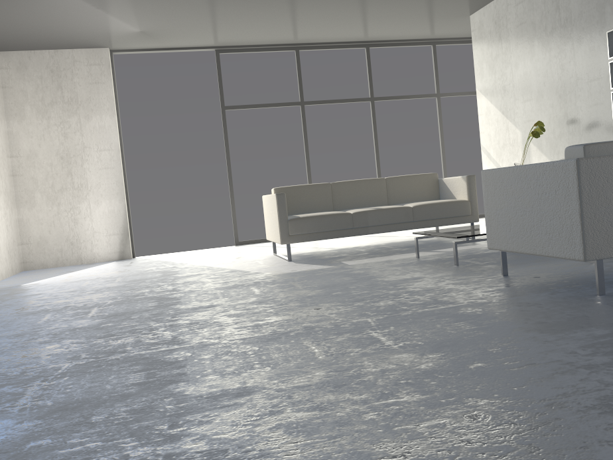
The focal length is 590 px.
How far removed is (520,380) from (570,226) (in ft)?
3.92

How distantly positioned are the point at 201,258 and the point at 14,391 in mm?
4233

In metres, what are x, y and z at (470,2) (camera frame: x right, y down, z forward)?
(1.82, -2.52, 6.47)

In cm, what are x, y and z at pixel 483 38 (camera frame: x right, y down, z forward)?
(205, -221, 675)

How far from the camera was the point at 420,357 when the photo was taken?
73.8 inches

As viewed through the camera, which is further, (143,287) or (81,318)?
(143,287)

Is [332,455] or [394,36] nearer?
[332,455]

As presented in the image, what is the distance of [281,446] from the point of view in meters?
1.31

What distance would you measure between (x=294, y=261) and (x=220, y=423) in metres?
3.57

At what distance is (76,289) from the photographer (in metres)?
4.55

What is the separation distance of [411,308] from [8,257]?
5.14m

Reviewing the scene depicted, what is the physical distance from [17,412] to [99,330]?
1.13 meters

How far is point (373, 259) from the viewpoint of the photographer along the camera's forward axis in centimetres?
458

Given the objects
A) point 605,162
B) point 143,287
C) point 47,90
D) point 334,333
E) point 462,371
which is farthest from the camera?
point 47,90

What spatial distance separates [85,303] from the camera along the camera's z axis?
12.5ft

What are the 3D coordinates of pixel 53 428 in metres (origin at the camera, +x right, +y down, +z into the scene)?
(-0.67, 0.52, 1.57)

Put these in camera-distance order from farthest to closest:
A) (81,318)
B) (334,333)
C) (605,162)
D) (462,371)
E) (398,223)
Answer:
(398,223)
(81,318)
(605,162)
(334,333)
(462,371)

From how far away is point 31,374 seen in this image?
2156 mm

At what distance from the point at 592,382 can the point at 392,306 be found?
1246 millimetres

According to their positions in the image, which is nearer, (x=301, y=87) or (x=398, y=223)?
(x=398, y=223)

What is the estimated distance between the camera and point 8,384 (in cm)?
204

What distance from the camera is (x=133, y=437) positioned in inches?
57.1

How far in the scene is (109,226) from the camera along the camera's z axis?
6.98 metres
